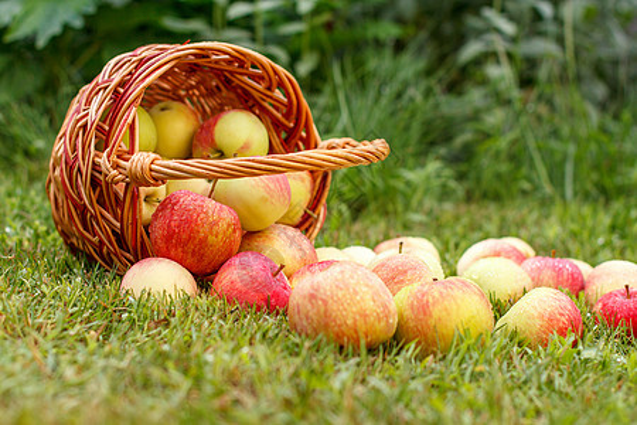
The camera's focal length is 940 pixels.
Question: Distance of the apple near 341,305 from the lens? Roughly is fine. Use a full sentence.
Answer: The distance from the camera to the apple near 341,305 is 632 mm.

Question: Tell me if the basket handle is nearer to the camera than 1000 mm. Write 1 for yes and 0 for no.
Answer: 1

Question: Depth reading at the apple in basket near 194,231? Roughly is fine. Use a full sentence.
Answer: Along the camera's viewing axis, the apple in basket near 194,231 is 729 mm out.

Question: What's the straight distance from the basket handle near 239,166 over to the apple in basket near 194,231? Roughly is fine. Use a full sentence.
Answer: The actual distance between the basket handle near 239,166 and the apple in basket near 194,231 is close to 82 mm.

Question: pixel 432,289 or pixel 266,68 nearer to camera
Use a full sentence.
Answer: Of pixel 432,289 and pixel 266,68, the camera is closer to pixel 432,289.

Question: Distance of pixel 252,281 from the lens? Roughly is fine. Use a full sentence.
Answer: Pixel 252,281 lies at roughly 707 mm from the camera.

